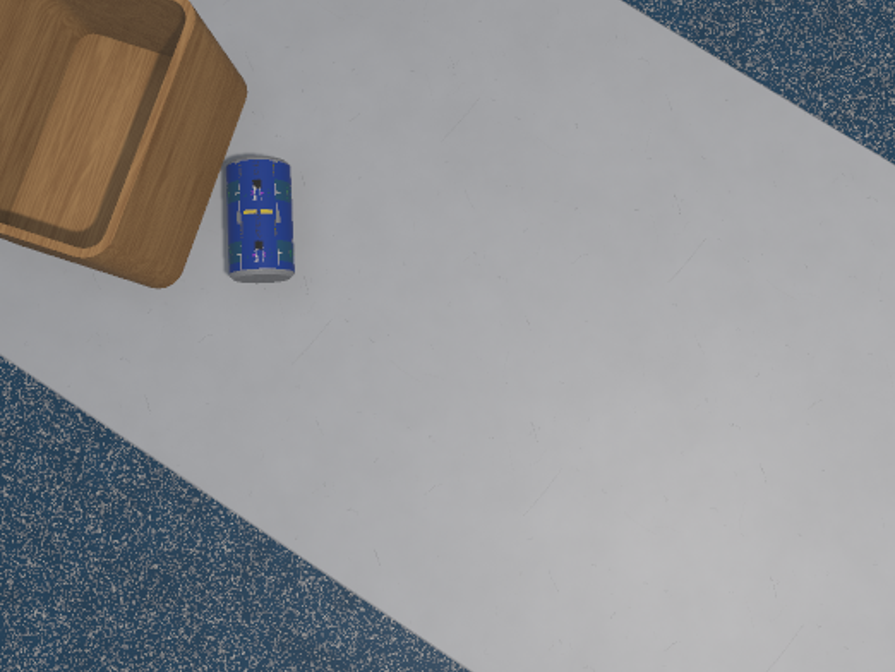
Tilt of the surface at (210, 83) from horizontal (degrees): 90
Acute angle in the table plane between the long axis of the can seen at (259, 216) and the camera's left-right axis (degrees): 86
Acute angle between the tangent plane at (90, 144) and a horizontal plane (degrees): 0
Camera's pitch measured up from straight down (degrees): 6
